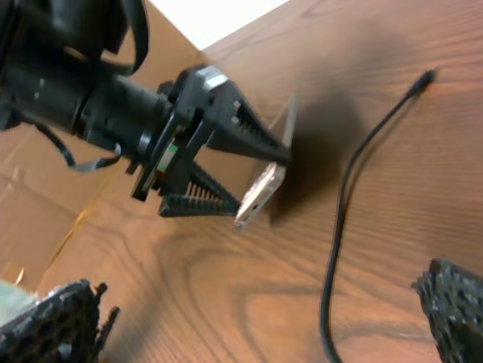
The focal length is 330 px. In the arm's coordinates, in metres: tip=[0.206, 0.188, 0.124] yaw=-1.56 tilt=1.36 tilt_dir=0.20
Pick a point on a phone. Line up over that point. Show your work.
Phone: pixel (268, 182)
Going straight down, the gripper lands: below the picture
Error right in the picture ~ -0.043 m
Error up in the picture ~ 0.149 m
Picture right, in the arm's axes = (cos(yaw), sin(yaw)) = (cos(-1.56), sin(-1.56)) = (0.011, -1.000)
Picture up, in the arm's axes = (-sin(yaw), cos(yaw)) = (1.000, 0.011)
Move = error right * picture right + error up * picture up = -0.043 * (0.011, -1.000) + 0.149 * (1.000, 0.011) = (0.149, 0.045) m
Target = tip + move = (0.206, 0.188) + (0.149, 0.045) = (0.355, 0.233) m
Distance to move = sqrt(0.149**2 + 0.045**2) = 0.156 m
Lined up already (within 0.02 m)? 0.156 >= 0.02, so no
